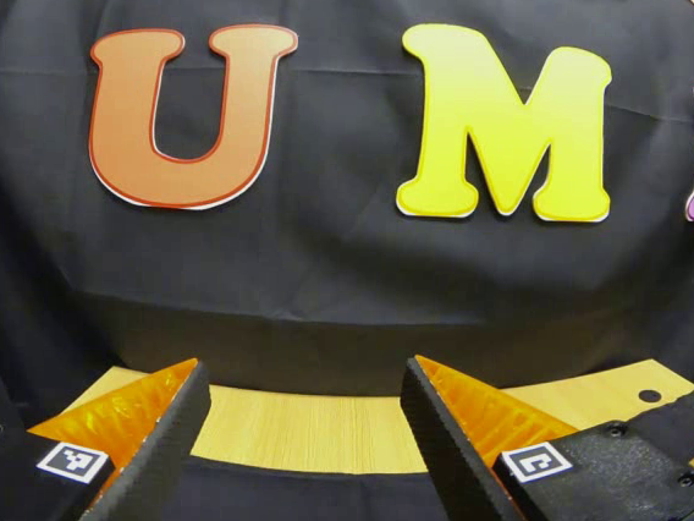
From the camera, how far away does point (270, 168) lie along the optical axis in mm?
385

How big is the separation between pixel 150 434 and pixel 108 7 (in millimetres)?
528

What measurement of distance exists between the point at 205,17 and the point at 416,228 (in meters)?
0.361

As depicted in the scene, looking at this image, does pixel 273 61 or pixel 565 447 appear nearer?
pixel 565 447

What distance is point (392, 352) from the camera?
0.475 metres

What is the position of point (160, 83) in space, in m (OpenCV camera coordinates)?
(-0.210, -0.222, 0.362)

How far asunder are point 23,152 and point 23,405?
492 millimetres

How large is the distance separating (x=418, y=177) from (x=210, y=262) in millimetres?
247

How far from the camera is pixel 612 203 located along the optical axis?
415 millimetres

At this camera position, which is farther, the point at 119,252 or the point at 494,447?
the point at 119,252

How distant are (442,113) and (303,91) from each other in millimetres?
146

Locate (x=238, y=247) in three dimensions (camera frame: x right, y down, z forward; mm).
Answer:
(-116, -14, 410)

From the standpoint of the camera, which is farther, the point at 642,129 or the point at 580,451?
the point at 642,129

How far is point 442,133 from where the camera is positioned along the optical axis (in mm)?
373

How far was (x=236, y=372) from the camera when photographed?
1.640 ft

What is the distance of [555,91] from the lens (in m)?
0.365

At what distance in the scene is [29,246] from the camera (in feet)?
1.379

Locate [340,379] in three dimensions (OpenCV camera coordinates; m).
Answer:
(-0.007, 0.182, 0.503)

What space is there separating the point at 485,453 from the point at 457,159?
1.150 ft

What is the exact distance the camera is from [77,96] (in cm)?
35.4

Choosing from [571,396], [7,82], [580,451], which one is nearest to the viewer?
[580,451]

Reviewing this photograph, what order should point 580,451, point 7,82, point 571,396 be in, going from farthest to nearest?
1. point 571,396
2. point 7,82
3. point 580,451

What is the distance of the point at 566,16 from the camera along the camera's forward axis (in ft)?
1.119
